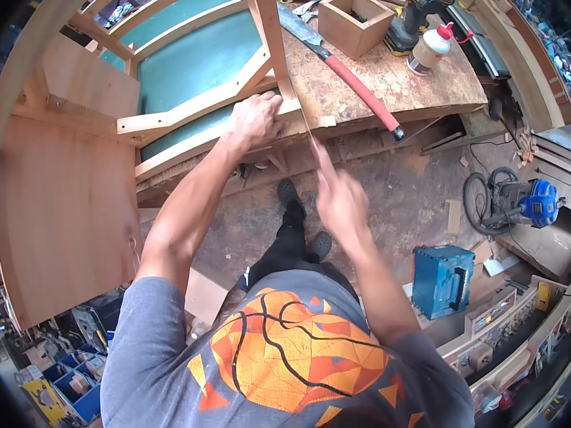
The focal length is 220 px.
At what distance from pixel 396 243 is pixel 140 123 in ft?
4.645

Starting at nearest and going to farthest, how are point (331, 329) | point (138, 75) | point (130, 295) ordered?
point (130, 295), point (331, 329), point (138, 75)

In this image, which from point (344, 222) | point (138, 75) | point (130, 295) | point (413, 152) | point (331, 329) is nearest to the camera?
point (130, 295)

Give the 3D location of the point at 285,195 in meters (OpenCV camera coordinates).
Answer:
(-0.002, -0.109, 1.298)

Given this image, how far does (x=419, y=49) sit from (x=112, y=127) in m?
0.719

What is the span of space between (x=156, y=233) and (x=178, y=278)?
6.9cm

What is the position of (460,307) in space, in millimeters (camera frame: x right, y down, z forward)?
(1052, 580, 920)

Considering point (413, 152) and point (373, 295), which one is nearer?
point (373, 295)

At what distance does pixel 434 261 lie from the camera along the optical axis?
1.010 metres

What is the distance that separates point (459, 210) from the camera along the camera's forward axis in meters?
1.222

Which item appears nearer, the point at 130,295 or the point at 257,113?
the point at 130,295

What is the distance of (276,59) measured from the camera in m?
0.310

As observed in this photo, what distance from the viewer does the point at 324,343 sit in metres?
0.230

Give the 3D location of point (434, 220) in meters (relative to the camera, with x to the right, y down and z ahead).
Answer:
(1.000, 0.050, 1.233)

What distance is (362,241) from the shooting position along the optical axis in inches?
13.32

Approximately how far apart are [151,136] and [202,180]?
0.849 feet

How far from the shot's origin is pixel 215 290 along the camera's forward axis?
1.137 m

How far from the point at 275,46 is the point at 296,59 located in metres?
0.222

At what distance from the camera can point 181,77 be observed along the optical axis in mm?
448

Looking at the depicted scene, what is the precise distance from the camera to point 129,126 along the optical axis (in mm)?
354

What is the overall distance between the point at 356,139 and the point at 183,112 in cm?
84.9

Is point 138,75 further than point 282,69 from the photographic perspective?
Yes

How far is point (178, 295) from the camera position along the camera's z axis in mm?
221
